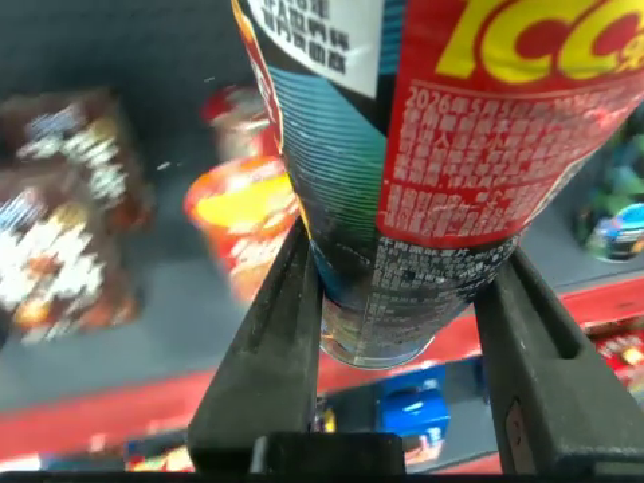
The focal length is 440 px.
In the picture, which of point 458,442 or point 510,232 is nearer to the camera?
point 510,232

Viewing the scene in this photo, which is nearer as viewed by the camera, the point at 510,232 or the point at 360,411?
the point at 510,232

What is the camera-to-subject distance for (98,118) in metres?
0.404

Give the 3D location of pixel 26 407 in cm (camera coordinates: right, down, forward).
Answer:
(-21.6, 12.2, 34.1)

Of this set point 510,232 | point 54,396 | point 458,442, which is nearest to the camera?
point 510,232

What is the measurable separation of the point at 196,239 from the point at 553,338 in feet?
1.405

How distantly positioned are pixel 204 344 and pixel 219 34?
0.320 meters

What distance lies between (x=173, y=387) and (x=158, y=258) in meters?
0.147

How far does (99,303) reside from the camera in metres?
0.371

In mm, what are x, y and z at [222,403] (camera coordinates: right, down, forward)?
(-16, 26, 73)

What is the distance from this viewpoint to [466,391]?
2.462ft

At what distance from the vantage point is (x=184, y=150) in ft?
1.800

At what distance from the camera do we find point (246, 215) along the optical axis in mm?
330

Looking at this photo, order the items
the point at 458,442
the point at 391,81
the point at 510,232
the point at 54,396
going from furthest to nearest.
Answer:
the point at 458,442, the point at 54,396, the point at 510,232, the point at 391,81

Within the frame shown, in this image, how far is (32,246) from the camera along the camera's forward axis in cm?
32.0

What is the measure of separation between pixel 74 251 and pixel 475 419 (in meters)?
0.650

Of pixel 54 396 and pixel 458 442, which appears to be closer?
pixel 54 396

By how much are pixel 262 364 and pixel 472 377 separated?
77.6 cm

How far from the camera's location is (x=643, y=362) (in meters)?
0.676

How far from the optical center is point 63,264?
337 mm

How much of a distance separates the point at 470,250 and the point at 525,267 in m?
0.031

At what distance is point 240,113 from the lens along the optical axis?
0.457 meters

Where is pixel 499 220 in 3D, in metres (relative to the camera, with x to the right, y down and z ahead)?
(0.027, -0.003, 0.065)
